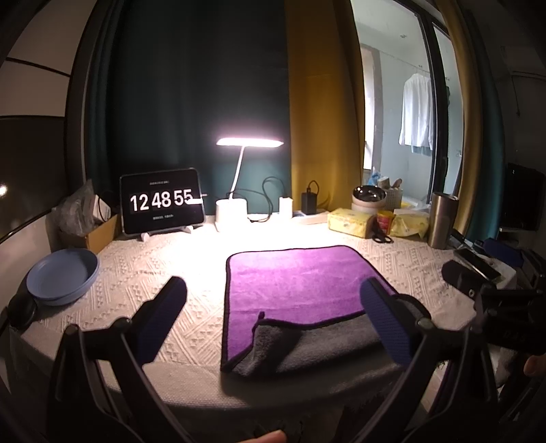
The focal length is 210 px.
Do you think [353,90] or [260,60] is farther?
[353,90]

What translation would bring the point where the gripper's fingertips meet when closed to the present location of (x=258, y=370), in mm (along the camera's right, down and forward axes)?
(-13, 120, 46)

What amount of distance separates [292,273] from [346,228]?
0.262m

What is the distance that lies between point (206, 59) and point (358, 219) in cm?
66.2

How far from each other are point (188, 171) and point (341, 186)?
50.5cm

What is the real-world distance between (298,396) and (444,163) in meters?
1.327

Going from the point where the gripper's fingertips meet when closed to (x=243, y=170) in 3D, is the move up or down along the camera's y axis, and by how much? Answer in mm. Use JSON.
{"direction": "up", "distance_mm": 189}

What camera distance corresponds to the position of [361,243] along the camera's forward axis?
521mm

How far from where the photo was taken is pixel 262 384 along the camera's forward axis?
176 millimetres

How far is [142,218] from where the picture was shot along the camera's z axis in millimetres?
501

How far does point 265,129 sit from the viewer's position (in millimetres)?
595

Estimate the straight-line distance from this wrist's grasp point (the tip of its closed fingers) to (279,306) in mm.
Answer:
196

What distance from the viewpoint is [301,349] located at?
209mm

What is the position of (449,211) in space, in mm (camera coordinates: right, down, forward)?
(477, -25, 408)

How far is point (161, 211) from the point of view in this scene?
53.5 cm

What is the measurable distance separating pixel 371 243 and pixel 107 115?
35.15 inches

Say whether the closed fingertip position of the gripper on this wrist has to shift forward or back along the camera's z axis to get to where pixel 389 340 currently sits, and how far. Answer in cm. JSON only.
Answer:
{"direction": "back", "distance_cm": 6.1}

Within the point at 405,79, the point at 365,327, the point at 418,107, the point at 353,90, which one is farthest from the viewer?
the point at 405,79

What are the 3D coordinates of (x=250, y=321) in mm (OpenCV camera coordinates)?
(-28, 142, 269)

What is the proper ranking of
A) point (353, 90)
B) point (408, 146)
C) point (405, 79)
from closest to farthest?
point (353, 90)
point (405, 79)
point (408, 146)

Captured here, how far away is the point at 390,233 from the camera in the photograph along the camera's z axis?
0.545 meters

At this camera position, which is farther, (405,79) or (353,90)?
(405,79)

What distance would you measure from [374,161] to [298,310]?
2445 mm

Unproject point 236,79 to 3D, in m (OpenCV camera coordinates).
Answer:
(-0.103, -0.423, 0.515)

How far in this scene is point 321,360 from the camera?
19.1 cm

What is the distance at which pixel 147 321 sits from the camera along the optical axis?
6.7 centimetres

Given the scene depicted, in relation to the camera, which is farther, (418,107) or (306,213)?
(418,107)
